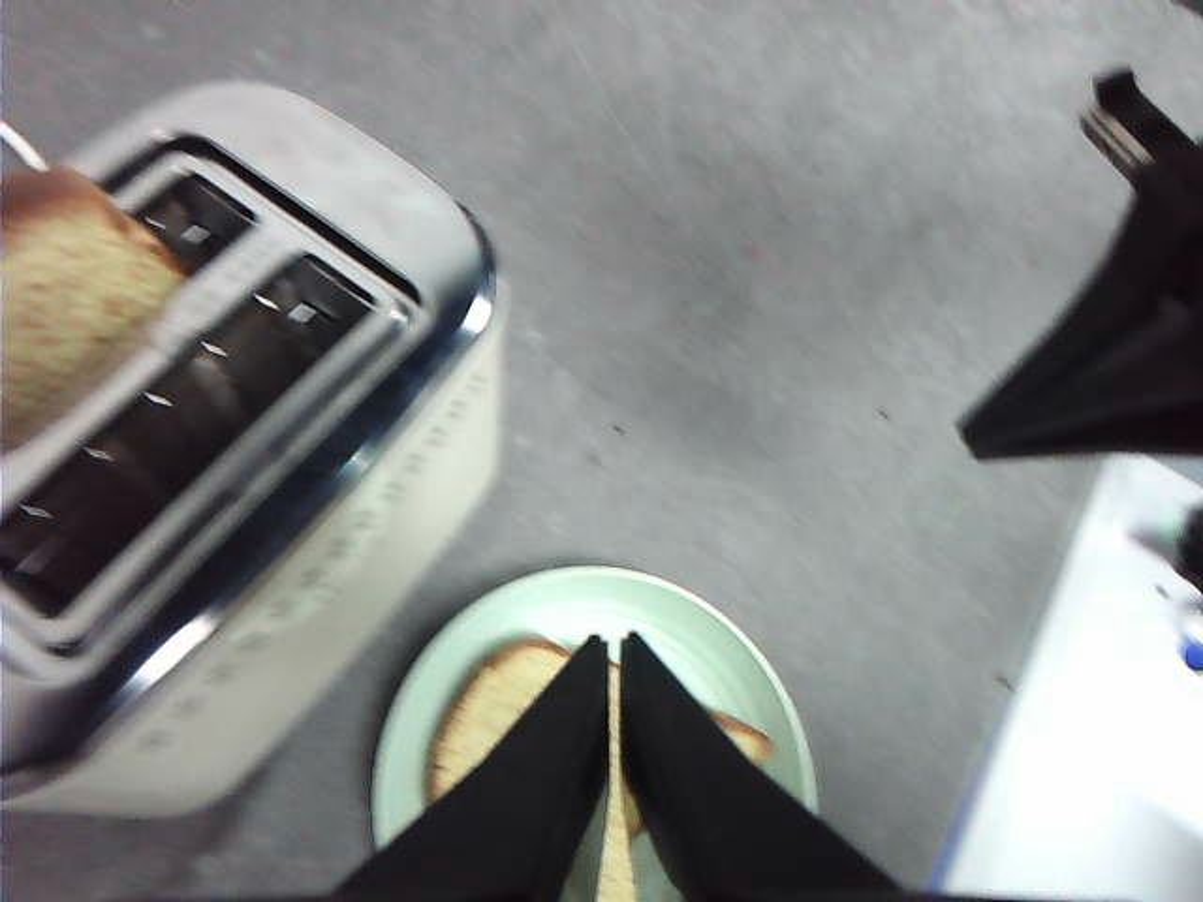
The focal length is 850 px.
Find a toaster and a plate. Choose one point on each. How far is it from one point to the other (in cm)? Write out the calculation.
Toaster: pixel (282, 564), depth ≈ 26.6 cm
Plate: pixel (724, 647), depth ≈ 44.2 cm
Offset in the image plane ≈ 17.3 cm
Depth offset = 44.2 − 26.6 = 17.6 cm
Straight-line distance = √(offset in the image plane² + depth offset²) = √(17.3² + 17.6²) = 24.7 cm
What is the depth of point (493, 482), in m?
0.474
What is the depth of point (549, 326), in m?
0.521
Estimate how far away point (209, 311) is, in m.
0.292
